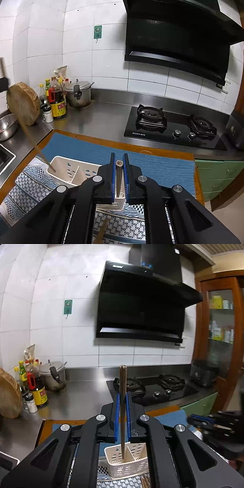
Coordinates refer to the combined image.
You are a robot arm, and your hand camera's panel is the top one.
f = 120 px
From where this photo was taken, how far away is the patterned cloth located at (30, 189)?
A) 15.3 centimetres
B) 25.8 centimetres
B) 25.8 centimetres
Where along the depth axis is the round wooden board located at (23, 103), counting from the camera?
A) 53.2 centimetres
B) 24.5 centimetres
A) 53.2 centimetres
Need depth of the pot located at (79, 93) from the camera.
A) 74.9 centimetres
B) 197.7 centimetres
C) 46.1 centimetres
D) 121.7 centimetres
A) 74.9 centimetres
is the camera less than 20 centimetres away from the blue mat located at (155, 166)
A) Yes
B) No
B) No
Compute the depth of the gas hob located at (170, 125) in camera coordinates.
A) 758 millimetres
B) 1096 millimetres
A) 758 millimetres
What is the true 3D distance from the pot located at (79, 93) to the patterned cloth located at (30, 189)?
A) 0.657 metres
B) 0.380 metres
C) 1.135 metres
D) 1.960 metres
A) 0.657 metres
